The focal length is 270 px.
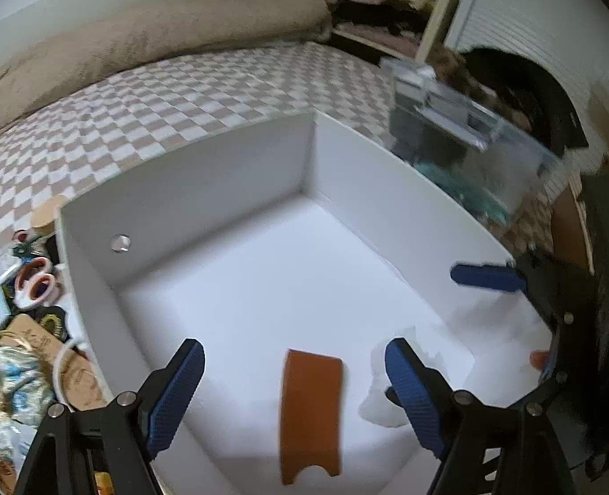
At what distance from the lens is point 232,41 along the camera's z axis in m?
0.694

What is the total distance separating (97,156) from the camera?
1.066 feet

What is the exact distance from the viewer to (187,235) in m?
0.243

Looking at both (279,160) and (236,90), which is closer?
(279,160)

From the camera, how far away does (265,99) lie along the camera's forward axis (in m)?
0.495

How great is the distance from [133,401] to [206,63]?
82.7 cm

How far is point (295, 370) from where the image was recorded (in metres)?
0.198

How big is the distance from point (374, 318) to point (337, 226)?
0.368 feet

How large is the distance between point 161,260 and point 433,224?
9.92 inches

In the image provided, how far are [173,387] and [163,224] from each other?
178mm

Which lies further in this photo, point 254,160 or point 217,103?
point 217,103

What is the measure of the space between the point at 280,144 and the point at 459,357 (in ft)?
0.934

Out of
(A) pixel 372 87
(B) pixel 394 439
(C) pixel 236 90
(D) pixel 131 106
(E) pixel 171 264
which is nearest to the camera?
(B) pixel 394 439

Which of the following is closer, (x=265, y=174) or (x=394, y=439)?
(x=394, y=439)

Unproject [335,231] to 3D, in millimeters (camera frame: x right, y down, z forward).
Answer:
(34, -18, 304)

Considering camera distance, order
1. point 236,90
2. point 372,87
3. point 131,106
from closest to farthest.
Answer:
point 131,106
point 236,90
point 372,87

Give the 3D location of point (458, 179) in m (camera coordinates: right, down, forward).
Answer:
(0.183, -0.084, 0.282)

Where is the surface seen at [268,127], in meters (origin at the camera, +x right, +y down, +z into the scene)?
(-0.031, -0.110, 0.231)

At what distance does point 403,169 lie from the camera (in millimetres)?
218

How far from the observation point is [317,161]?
29.0cm

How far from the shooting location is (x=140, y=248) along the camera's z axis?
0.209 metres

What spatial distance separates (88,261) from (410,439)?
1.030 feet

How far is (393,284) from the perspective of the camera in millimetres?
275
